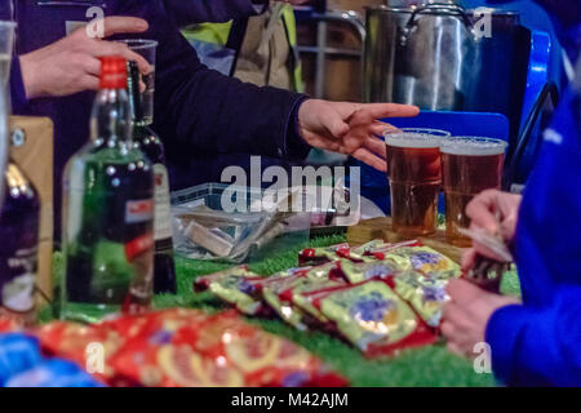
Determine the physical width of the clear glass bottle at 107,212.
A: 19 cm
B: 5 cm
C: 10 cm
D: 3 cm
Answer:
C
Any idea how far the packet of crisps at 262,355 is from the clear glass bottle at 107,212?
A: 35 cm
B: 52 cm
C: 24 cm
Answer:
C
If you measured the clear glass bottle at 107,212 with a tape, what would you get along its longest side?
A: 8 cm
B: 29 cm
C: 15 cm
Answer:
B
